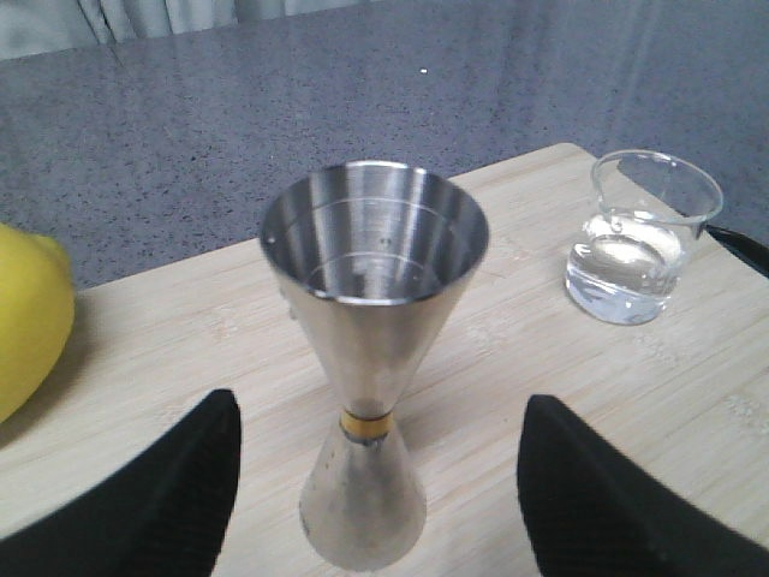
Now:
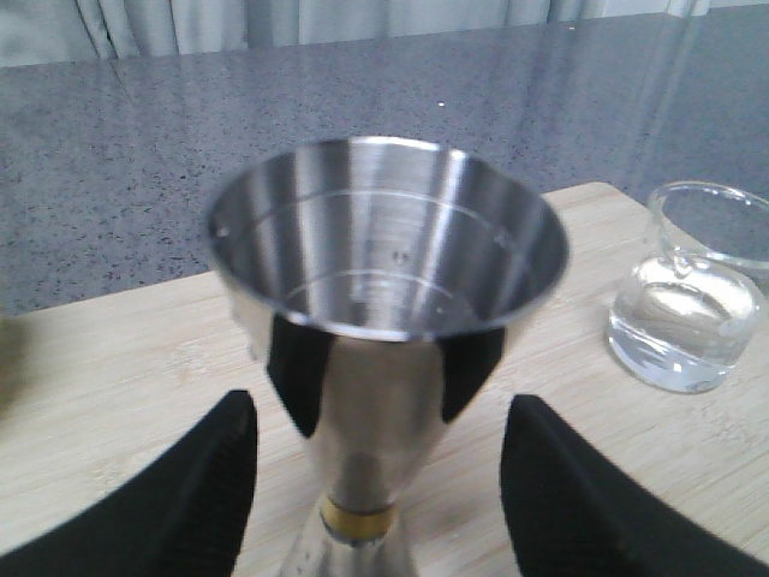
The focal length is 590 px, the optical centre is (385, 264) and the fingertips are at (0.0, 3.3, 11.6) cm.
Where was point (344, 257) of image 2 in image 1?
[347, 244]
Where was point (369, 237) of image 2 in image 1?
[363, 229]
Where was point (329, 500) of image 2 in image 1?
[346, 412]
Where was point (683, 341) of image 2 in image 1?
[627, 283]
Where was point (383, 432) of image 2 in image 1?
[380, 366]
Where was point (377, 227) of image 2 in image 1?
[369, 222]
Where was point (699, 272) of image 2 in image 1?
[640, 224]
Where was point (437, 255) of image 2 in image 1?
[411, 239]
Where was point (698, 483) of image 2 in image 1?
[634, 395]
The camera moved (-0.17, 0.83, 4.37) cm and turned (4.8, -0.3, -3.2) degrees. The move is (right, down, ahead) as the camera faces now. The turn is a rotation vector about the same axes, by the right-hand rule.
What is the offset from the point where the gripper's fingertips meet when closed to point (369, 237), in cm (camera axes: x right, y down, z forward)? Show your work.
Same point in image 1: (363, 229)
Lens distortion: small
Corrected for the turn = (363, 229) rotated by (-4.8, 0.3, 3.2) degrees = (367, 277)
Disparity in y = 277 - 237 = 40 px
Pixels from centre = 277 - 264 = 13 px
Depth = (focal length * move down - pixels from centre * move ahead) / disparity = (590 * 0.83 - 13 * 4.37) / 40 = (489.7 - 56.81) / 40 = 432.89 / 40 = 10.8 cm
Right of the camera = (x - centre x) * depth / focal length = (369 - 385) * 10.8 / 590 = -0.3 cm
Down from the camera = (y - centre y) * depth / focal length = (237 - 264) * 10.8 / 590 = -0.5 cm
From the fingertips = (right, down, depth) - fingertips = (-0.3, -0.5, 10.8) - (0.0, 3.3, 11.6) = (-0.3, -3.8, -0.8) cm
Between the fingers? no
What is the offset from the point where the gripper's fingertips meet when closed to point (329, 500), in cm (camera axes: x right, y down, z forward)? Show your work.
Same point in image 1: (346, 412)
Lens distortion: small
Corrected for the turn = (346, 412) rotated by (-4.8, 0.3, 3.2) degrees = (338, 463)
Disparity in y = 463 - 500 = -37 px
Pixels from centre = 463 - 264 = 199 px
Depth = (focal length * move down - pixels from centre * move ahead) / disparity = (590 * 0.83 - 199 * 4.37) / (-37) = (489.7 - 869.63) / (-37) = -379.93 / (-37) = 10.3 cm
Right of the camera = (x - centre x) * depth / focal length = (329 - 385) * 10.3 / 590 = -1.0 cm
Down from the camera = (y - centre y) * depth / focal length = (500 - 264) * 10.3 / 590 = 4.1 cm
From the fingertips = (right, down, depth) - fingertips = (-1.0, 4.1, 10.3) - (0.0, 3.3, 11.6) = (-1.0, 0.8, -1.3) cm
Between the fingers? yes
